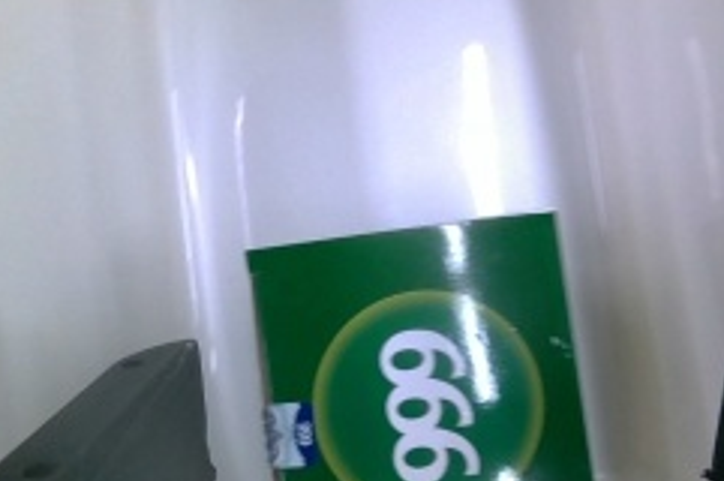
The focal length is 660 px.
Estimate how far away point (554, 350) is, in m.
0.154
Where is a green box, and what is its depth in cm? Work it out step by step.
Location: (431, 437)
Edges: (268, 429), (574, 385)
Size in the image = sqrt((574 - 268)^2 + (429 - 385)^2) = 309 px
True size: about 7.2 cm
Distance = focal length * true size / size in the image = 660 * 7.2 / 309 = 15.4 cm
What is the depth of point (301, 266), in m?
0.154
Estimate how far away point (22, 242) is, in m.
0.145
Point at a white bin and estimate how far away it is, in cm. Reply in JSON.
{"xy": [10, 263], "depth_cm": 14.0}
